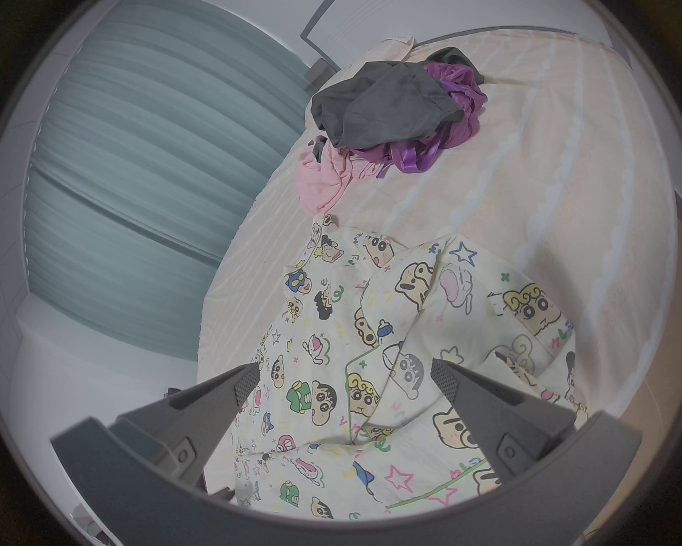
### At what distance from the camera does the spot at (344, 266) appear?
9.5 inches

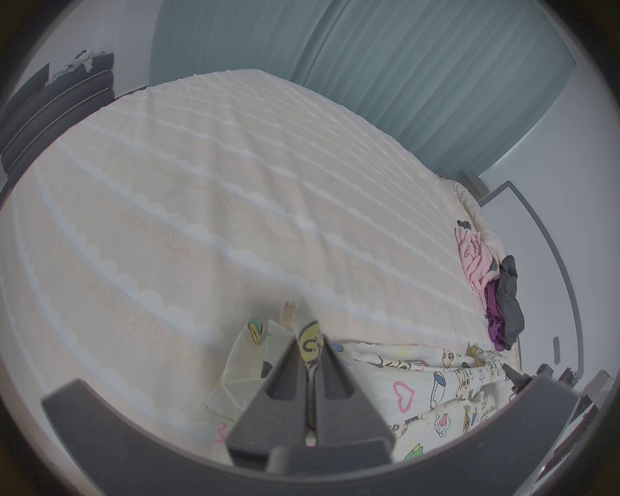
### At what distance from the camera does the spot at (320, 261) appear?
7.5 inches

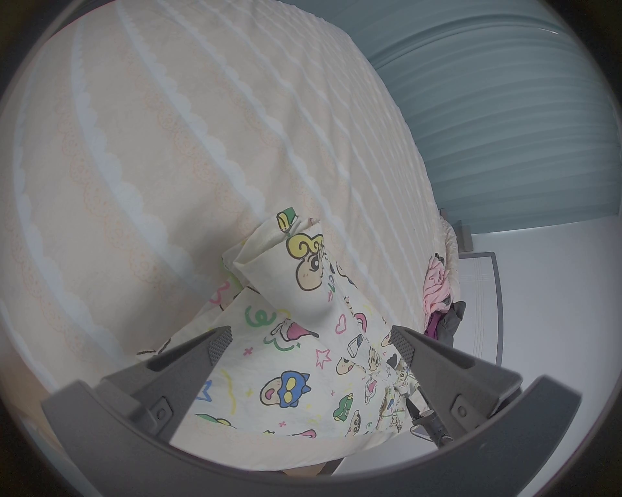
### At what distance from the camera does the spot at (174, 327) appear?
3.5 inches

